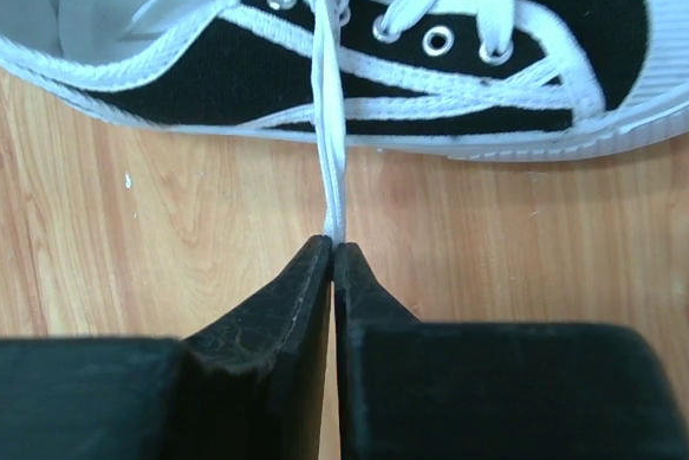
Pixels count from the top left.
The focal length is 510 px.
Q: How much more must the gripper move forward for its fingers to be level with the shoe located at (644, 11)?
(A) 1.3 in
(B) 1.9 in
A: (A)
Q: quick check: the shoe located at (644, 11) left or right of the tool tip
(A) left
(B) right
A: (B)
